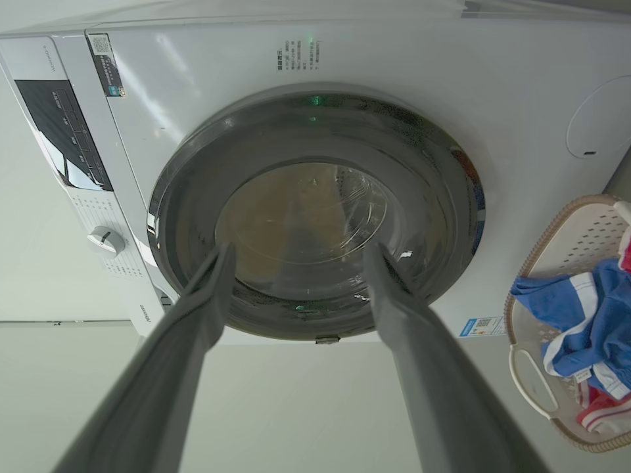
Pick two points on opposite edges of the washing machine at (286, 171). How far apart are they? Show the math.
True size ~ 82.3 cm
Edges: (52, 171), (613, 171)
Apparent size = 613 - 52 = 561 px
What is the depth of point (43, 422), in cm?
118.8
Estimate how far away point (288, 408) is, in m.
1.222
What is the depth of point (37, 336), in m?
1.542
